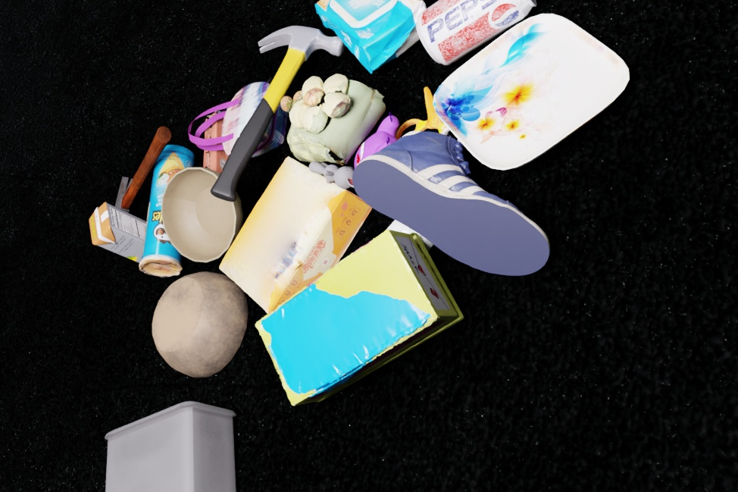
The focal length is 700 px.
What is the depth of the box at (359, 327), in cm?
82.3
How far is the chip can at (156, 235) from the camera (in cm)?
120.8
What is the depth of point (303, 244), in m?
0.929
